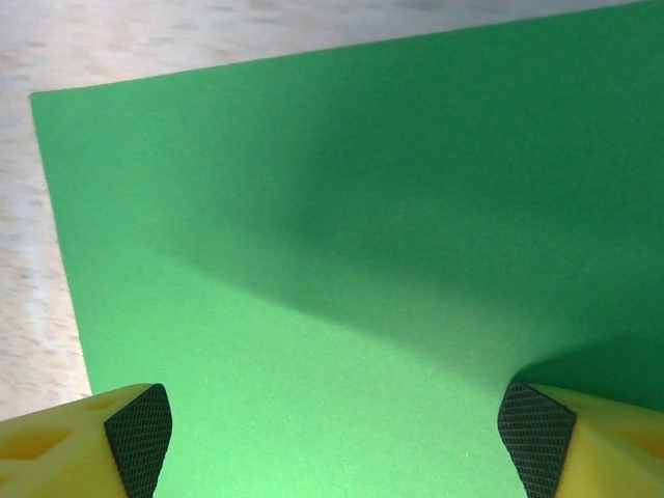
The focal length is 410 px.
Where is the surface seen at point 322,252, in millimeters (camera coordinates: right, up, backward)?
(-3, 0, -104)

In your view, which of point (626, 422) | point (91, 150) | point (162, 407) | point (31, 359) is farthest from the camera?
point (31, 359)

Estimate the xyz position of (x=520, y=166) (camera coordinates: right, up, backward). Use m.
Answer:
(0.036, 0.017, -0.079)

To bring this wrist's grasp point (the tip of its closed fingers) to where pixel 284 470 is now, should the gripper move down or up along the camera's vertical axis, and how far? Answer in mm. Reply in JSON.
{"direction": "down", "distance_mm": 36}

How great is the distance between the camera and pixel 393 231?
9.4 cm

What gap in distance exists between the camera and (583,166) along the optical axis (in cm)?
7.4

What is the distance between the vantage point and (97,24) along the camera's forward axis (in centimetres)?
11.9

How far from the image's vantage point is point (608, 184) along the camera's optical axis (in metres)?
0.073

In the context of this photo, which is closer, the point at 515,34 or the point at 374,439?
the point at 515,34

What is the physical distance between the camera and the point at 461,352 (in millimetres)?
94

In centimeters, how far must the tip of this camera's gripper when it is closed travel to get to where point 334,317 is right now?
2.3

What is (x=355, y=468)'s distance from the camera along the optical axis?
0.385ft

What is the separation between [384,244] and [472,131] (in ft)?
0.102

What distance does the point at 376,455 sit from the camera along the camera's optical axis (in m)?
0.113

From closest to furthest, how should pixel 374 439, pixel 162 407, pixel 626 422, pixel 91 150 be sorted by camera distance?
1. pixel 626 422
2. pixel 162 407
3. pixel 374 439
4. pixel 91 150

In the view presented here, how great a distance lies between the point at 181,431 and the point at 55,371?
0.078 metres

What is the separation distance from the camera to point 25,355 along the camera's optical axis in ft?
0.631

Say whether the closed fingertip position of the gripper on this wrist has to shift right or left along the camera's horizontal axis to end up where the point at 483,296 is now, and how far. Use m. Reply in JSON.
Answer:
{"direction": "right", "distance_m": 0.031}

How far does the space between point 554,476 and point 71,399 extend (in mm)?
195

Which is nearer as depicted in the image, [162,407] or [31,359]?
[162,407]

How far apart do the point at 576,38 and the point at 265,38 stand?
6.6cm

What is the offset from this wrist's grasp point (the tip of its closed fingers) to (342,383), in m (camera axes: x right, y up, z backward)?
(0.001, -0.001, -0.019)

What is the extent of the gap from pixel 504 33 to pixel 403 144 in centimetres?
2.7

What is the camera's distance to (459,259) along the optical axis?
89mm

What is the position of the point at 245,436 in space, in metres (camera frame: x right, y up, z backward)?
(-0.030, -0.061, -0.135)

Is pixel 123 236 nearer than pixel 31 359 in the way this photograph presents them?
Yes

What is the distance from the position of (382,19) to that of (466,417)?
3.62 inches
